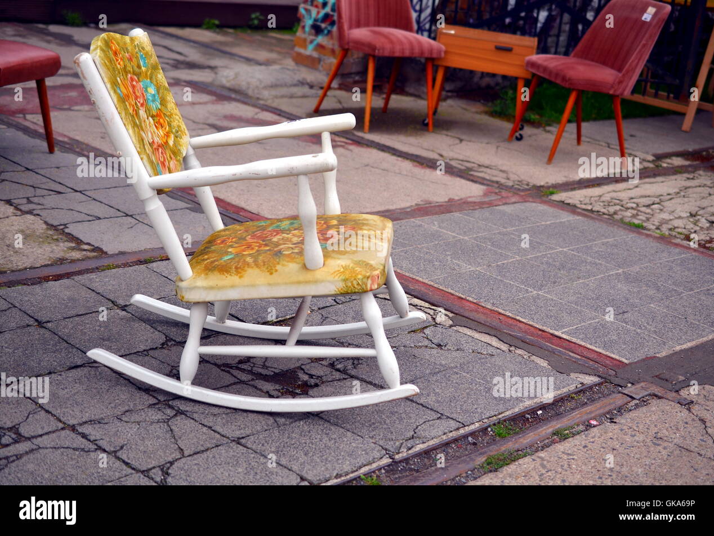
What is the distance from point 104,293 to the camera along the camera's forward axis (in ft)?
9.62

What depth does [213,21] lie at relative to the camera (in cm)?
944

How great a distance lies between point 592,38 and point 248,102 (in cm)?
272

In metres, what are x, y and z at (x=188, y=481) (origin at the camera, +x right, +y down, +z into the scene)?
(-0.42, 0.54, 1.91)

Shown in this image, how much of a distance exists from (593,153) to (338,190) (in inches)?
95.3

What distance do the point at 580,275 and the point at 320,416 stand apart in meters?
1.75

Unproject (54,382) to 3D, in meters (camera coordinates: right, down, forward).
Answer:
(-0.92, 0.35, 2.32)

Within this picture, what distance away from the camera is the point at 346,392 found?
94.4 inches

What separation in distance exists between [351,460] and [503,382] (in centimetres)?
70

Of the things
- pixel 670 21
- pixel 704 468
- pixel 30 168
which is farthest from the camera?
pixel 670 21

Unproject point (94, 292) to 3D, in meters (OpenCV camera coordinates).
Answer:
(-1.01, 0.10, 2.93)

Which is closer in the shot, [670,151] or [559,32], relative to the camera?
[670,151]

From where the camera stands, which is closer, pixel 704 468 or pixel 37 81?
pixel 704 468

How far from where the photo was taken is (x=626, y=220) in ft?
14.6

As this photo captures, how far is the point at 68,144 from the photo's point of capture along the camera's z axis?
4.75 metres

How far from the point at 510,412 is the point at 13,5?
25.4 feet

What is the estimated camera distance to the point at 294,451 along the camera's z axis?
207 cm

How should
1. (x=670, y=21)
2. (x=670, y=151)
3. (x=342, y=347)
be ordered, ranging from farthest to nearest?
1. (x=670, y=21)
2. (x=670, y=151)
3. (x=342, y=347)

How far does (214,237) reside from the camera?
248cm

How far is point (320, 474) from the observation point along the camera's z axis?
1.98 metres

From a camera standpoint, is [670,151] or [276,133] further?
[670,151]

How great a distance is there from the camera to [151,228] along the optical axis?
363 centimetres

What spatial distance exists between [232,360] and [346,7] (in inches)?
150
